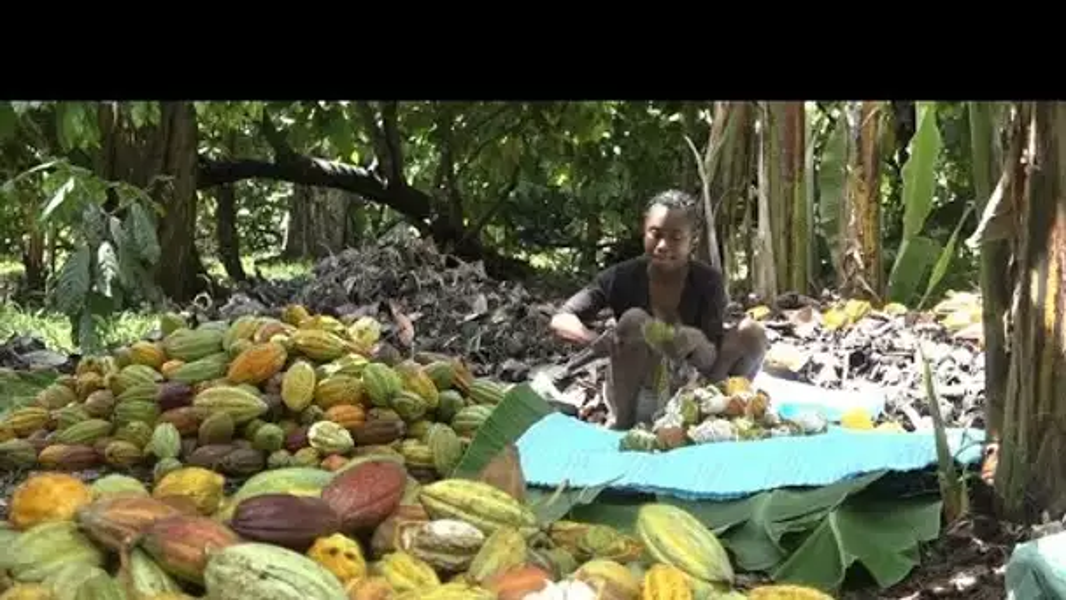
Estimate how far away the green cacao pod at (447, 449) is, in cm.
460.5
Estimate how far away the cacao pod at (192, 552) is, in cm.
283.0
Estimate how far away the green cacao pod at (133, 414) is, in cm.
493.8
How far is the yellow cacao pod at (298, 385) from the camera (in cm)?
489.5
